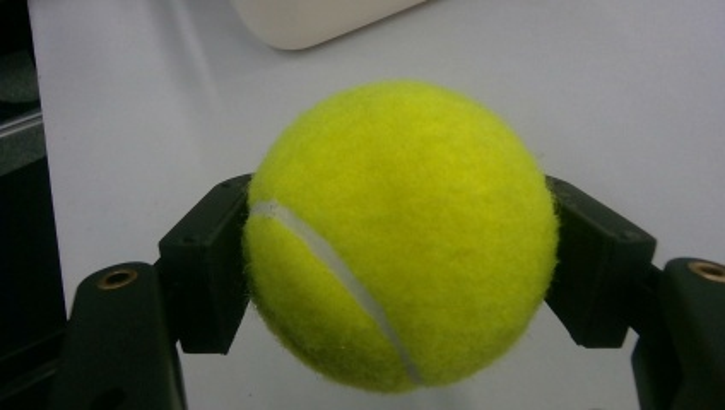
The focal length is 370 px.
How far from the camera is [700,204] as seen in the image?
18.4 centimetres

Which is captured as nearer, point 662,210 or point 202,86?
point 662,210

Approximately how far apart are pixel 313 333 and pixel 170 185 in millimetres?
173

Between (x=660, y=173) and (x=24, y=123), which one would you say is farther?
(x=24, y=123)

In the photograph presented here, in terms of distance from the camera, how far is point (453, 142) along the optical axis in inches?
2.43

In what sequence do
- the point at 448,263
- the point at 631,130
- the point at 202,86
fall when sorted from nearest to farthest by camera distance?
the point at 448,263 → the point at 631,130 → the point at 202,86

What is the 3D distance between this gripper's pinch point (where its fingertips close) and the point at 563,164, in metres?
0.133

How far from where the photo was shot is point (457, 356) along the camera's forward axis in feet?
0.207

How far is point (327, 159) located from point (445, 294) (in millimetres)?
30

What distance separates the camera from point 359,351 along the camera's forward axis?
0.063m

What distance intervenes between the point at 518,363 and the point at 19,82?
4.859 ft

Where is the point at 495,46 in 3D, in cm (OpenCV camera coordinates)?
(8.5, -10.1, 23.6)

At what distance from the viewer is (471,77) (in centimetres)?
22.6

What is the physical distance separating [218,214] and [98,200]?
0.168m

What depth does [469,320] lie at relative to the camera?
0.062 meters

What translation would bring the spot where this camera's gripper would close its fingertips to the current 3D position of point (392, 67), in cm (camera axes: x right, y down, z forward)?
(1.0, -9.2, 12.0)

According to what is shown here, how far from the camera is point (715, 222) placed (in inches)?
7.05

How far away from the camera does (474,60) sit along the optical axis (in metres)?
0.232

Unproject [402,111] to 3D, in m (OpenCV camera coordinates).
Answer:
(0.007, -0.016, 0.064)

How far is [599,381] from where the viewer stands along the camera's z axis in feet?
0.499

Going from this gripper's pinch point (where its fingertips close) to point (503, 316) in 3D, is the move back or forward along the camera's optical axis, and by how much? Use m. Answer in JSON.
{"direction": "back", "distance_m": 0.048}

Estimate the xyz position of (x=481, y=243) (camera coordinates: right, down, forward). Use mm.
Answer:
(20, 6, 61)

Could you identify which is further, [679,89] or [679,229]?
[679,89]

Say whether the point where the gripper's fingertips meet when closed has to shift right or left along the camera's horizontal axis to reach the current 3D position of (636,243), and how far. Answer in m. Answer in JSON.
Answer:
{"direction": "right", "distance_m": 0.042}

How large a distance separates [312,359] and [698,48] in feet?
0.976

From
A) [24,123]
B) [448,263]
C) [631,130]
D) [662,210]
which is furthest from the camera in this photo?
[24,123]
